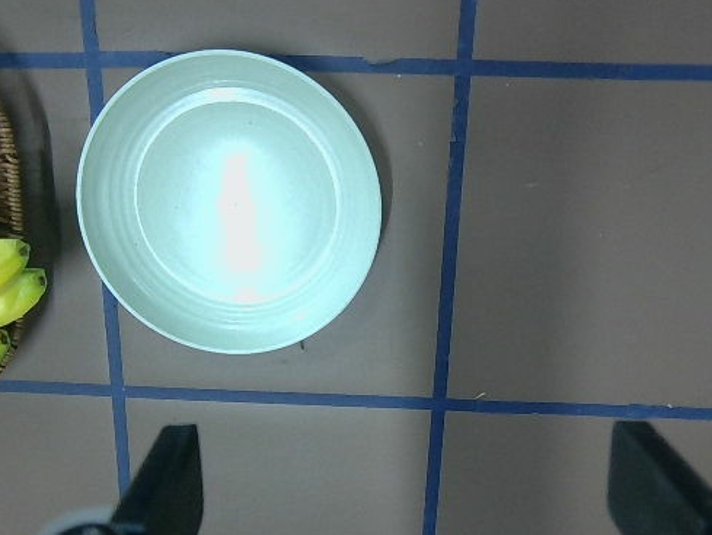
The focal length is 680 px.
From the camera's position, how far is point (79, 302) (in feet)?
1.601

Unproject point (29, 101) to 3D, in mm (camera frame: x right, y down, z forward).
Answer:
(-215, -110, 449)

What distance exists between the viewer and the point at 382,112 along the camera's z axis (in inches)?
17.43

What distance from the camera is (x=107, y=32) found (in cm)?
43.5

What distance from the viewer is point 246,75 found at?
1.385 ft

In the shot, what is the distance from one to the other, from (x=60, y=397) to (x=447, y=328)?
29.4 cm

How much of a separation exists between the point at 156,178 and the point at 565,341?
30.4cm

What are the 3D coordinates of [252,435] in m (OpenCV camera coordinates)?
(-0.078, 0.127, 0.514)

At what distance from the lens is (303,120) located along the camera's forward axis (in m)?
0.435

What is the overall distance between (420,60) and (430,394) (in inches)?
9.22

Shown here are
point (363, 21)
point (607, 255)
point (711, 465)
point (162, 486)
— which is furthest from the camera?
point (711, 465)

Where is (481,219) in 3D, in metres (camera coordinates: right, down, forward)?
(0.085, -0.032, 0.460)

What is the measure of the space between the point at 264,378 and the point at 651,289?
0.281m

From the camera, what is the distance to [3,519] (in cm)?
54.5

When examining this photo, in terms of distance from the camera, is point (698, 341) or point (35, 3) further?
point (698, 341)

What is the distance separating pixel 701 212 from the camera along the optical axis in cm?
45.3

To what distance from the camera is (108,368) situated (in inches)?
19.79

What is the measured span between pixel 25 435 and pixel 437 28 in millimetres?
424

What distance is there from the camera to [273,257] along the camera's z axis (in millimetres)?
465

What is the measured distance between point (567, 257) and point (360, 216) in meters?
0.145

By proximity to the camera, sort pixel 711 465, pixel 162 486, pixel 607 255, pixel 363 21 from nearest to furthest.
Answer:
pixel 162 486 < pixel 363 21 < pixel 607 255 < pixel 711 465

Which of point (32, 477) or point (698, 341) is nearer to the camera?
point (698, 341)
